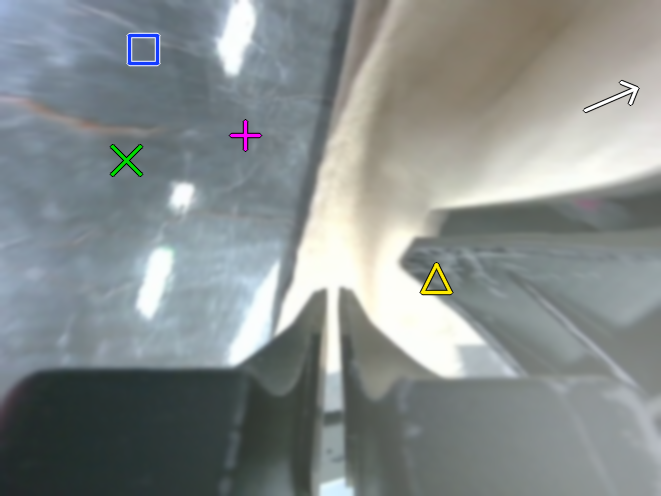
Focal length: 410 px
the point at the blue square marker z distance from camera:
4.3 inches
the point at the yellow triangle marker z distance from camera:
5.4 inches
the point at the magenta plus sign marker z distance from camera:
5.4 inches
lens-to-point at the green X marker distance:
4.9 inches
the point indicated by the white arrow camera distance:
8.2 inches
